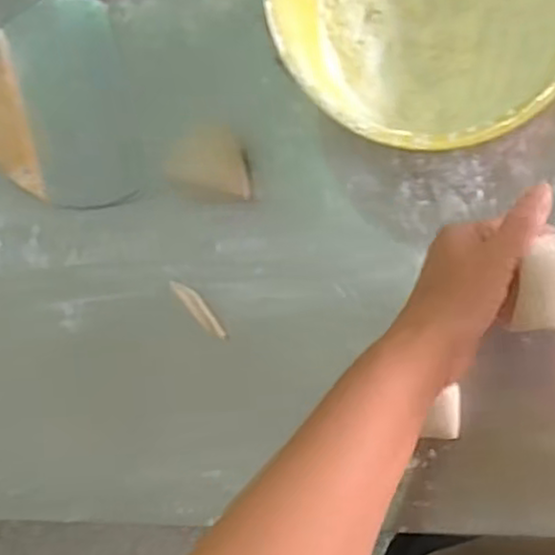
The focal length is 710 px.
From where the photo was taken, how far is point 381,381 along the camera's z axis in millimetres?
374

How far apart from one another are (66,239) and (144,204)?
0.07 m

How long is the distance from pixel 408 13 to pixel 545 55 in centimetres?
10.5

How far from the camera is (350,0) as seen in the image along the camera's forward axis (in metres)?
0.53

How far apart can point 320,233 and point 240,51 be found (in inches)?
5.93

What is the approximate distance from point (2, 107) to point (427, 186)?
33.1 centimetres

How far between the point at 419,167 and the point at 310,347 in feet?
0.53

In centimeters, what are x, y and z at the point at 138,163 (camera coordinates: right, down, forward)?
(-9.9, -8.3, 59.4)

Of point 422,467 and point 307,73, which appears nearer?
point 307,73

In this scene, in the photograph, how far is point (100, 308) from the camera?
611 mm

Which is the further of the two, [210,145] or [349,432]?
[210,145]

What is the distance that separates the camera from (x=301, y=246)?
565 mm

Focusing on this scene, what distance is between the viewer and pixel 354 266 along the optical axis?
550 millimetres

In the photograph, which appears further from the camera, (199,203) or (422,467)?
(199,203)

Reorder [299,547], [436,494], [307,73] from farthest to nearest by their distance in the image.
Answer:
1. [436,494]
2. [307,73]
3. [299,547]

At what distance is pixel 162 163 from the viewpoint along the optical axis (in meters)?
0.59

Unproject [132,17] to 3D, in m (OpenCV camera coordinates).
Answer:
(-0.102, -0.193, 0.612)

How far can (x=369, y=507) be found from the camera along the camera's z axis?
361 mm

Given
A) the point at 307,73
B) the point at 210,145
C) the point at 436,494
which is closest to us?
the point at 307,73

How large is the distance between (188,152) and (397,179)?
0.16 m

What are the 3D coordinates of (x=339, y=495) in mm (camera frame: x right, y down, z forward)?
(31, 110, 347)

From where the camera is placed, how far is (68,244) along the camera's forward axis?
0.62m

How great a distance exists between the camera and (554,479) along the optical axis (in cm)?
50.7
